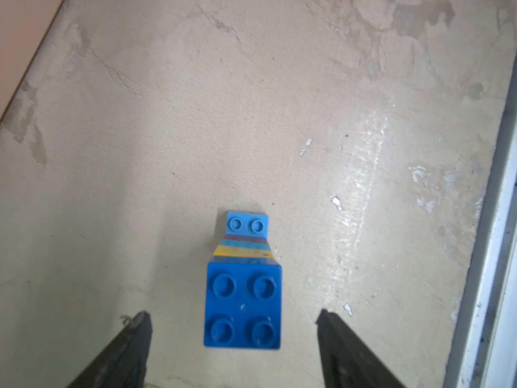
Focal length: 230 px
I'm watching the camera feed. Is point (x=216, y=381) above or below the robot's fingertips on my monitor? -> Below
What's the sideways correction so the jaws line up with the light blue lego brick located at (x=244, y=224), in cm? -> Right 0.4 cm
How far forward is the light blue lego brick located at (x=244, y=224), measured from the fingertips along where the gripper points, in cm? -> 8.5 cm
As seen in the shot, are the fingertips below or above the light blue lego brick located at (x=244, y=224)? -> Below
